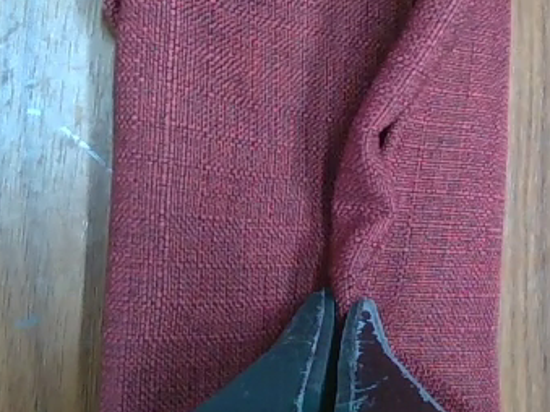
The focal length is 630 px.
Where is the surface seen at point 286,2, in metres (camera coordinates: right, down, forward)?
(0.003, -0.047, 0.146)

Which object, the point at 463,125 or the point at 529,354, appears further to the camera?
the point at 529,354

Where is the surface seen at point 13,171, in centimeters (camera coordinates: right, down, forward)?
(-5.1, -0.7, 13.5)

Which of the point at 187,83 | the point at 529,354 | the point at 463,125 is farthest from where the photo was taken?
the point at 529,354

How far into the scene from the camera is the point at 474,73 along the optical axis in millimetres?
155

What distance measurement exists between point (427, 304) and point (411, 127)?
0.04m

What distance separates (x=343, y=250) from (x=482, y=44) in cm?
6.7

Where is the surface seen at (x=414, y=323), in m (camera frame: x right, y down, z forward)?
(0.033, 0.028, 0.147)

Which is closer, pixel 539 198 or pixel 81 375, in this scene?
pixel 81 375

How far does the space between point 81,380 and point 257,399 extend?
0.06 m

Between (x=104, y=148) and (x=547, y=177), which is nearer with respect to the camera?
(x=104, y=148)

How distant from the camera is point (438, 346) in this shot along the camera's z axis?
0.488 feet

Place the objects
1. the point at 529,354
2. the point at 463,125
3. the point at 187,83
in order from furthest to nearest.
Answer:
the point at 529,354 > the point at 463,125 > the point at 187,83

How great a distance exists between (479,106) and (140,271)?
0.09 meters

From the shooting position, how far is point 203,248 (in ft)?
0.44

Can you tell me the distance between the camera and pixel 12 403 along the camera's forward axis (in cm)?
13.3

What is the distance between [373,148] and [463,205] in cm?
3.0

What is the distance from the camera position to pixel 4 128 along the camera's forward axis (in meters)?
0.13

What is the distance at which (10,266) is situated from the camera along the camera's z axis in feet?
0.44

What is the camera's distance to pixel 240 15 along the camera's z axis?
14.0cm

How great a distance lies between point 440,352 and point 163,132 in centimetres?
8.2

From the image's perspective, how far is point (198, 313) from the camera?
0.437 feet

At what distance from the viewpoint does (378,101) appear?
0.14 metres
